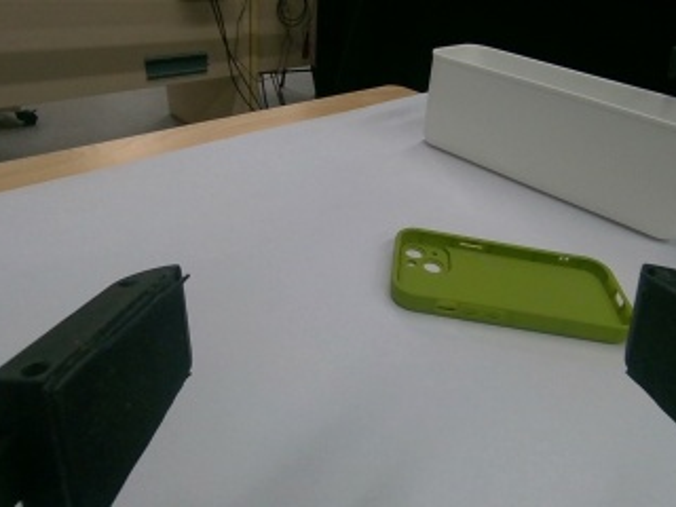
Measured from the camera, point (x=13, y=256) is 28 centimeters away.
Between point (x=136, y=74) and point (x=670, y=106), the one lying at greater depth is point (x=136, y=74).
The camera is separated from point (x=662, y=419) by 23 centimeters.
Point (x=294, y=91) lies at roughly 198 centimeters from the camera.
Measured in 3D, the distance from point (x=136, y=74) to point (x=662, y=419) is 154 centimeters.
